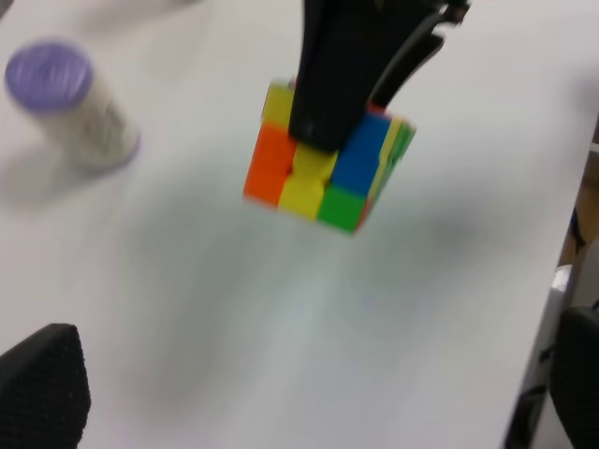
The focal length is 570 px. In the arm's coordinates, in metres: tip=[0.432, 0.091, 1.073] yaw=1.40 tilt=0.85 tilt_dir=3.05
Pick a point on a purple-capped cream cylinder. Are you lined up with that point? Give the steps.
Purple-capped cream cylinder: at (70, 104)
Spot straight below the gripper: below the image
Error right in the image ≈ -0.181 m
Error up in the image ≈ 0.227 m
Image right, in the arm's axes = (cos(yaw), sin(yaw)) = (cos(1.40), sin(1.40)) = (0.170, 0.985)
Image up, in the arm's axes = (-sin(yaw), cos(yaw)) = (-0.985, 0.170)
Move = error right × image right + error up × image up = -0.181 × (0.170, 0.985) + 0.227 × (-0.985, 0.170) = (-0.254, -0.140) m
Goal = tip + move = (0.432, 0.091) + (-0.254, -0.140) = (0.178, -0.049) m
Length of the move = √((-0.254)² + (-0.140)²) = 0.290 m
Lined up (within 0.02 m)? 0.290 ≥ 0.02, so no
